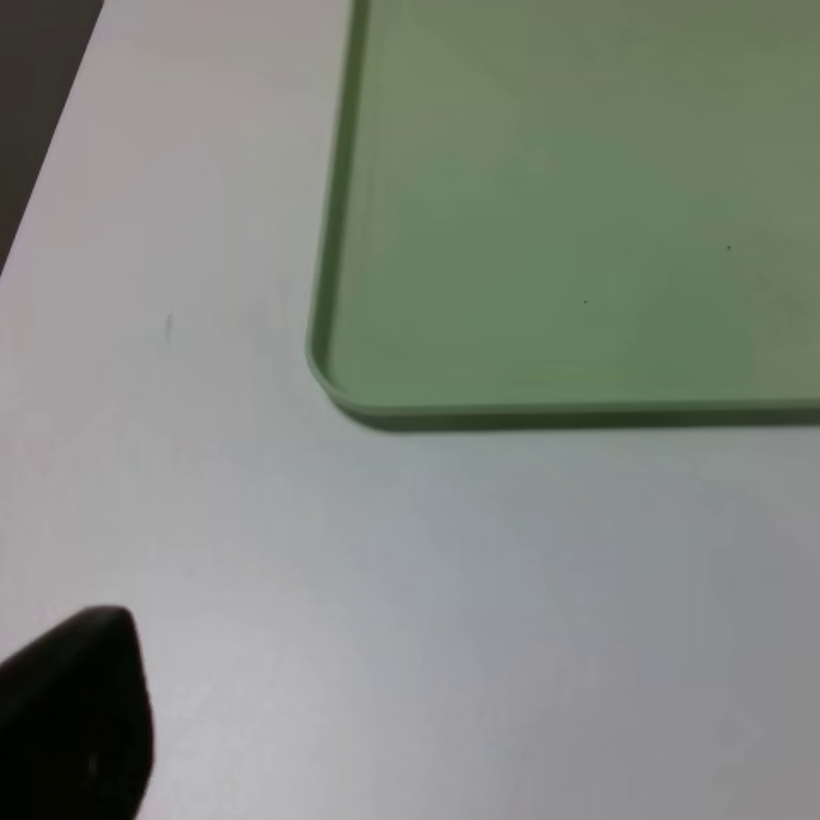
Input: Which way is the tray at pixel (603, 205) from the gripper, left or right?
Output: Right, that's it.
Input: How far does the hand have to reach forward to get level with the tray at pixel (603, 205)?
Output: Still 35.7 cm.
